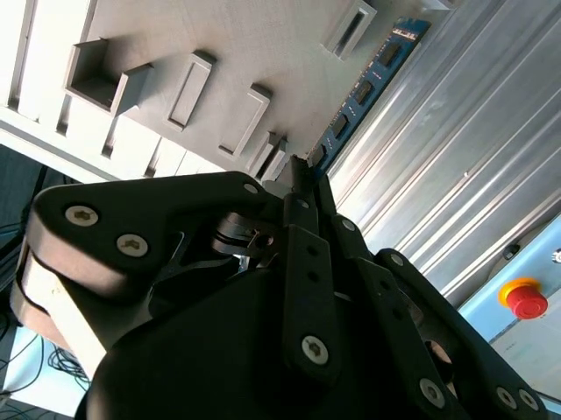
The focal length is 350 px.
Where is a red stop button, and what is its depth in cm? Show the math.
Position in the image: (526, 297)
Edges: (513, 279), (530, 318)
Span in pixels = sqrt((530 - 513)**2 + (318 - 279)**2) = 43 px
Actual span ~ 3.5 cm
Distance from the camera = focal length * actual span / span in pixels = 350 * 3.5 / 43 = 28.5 cm
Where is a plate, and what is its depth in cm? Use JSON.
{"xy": [174, 35], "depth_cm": 24.4}
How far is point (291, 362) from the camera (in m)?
0.062
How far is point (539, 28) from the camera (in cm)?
23.8
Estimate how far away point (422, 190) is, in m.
0.304
